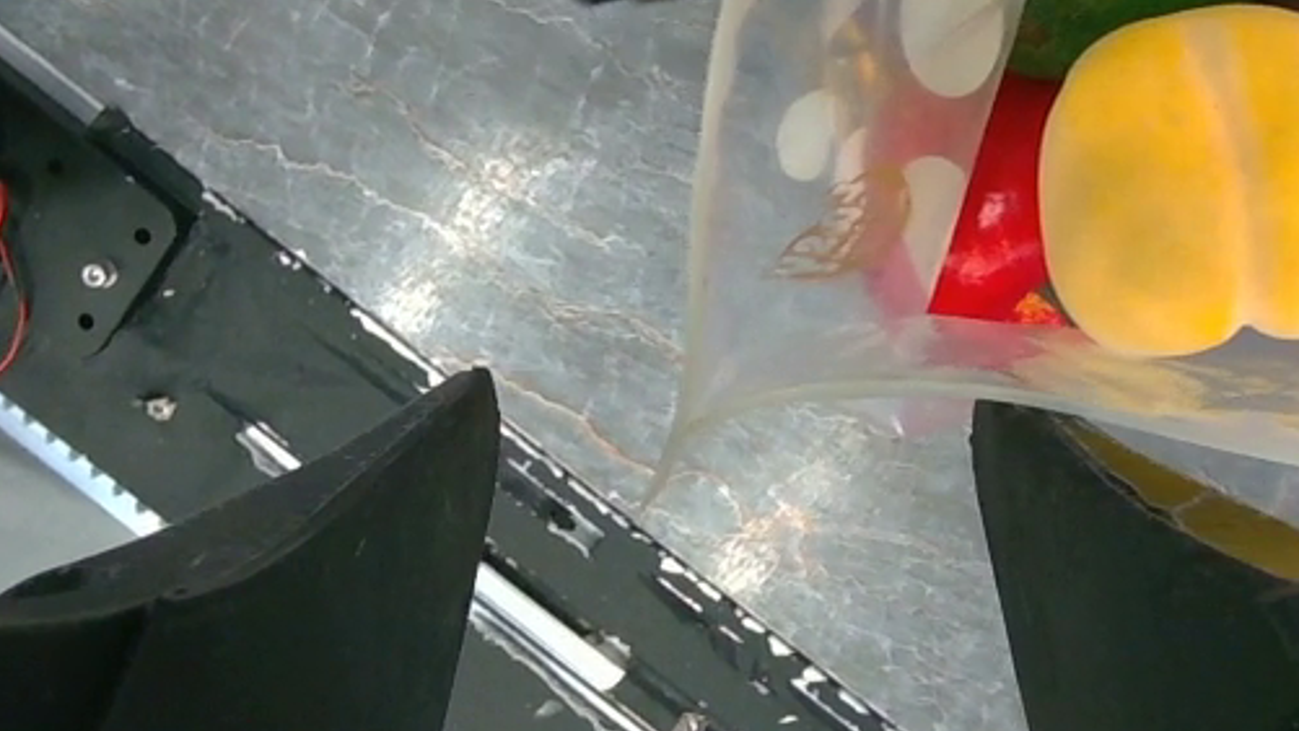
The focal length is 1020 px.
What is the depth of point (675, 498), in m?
0.365
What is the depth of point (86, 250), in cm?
36.1
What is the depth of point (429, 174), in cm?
35.5
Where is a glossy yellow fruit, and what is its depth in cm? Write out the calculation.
Pixel: (1225, 164)
Edges: (1205, 8), (1245, 324)
Apparent size = sqrt((1245 - 1205)**2 + (324 - 8)**2) = 319 px
True size ~ 5.3 cm
Distance from the camera = focal length * true size / apparent size = 1020 * 5.3 / 319 = 16.9 cm
